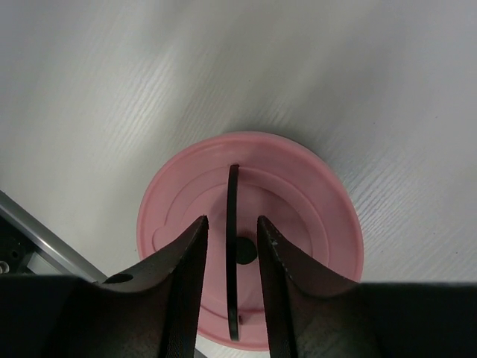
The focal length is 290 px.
Q: I need the approach-axis distance from the fingertips to the pink lid.
A: Roughly 0.8 cm.
Q: Determine the left-right offset of the pink lid from the fingertips.
A: 2.7 cm right.
